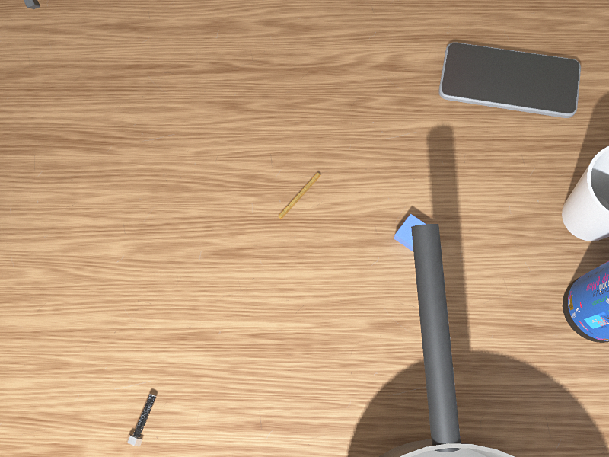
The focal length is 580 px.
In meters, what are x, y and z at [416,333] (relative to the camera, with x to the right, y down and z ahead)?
(0.110, 0.104, 0.574)

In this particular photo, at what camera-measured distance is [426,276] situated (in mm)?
451

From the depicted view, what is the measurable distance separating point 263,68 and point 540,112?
1.021 feet

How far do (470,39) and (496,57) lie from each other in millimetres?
39

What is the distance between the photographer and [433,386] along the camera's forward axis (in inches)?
17.46

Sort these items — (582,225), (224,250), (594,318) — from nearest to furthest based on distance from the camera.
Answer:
1. (594,318)
2. (582,225)
3. (224,250)

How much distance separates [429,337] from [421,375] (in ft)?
0.425

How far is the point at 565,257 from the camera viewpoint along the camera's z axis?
586 millimetres

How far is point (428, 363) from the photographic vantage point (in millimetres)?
447

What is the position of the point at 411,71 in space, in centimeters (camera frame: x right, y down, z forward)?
(12.1, -17.8, 65.9)

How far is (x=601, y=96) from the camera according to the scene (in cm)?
63.4

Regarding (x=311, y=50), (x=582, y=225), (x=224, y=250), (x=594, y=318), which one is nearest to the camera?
(x=594, y=318)

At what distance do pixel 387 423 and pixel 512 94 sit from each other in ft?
1.217

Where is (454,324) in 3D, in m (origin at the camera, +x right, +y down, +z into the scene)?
(0.148, 0.095, 0.574)

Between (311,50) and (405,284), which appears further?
(311,50)

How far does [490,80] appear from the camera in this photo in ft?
2.099

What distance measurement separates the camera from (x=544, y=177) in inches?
24.09

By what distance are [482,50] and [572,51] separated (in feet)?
0.334

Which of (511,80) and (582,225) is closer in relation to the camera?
(582,225)

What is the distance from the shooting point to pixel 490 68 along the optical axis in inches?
25.36

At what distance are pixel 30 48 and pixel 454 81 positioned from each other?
1.650 feet

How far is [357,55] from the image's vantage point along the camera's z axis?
0.669 meters
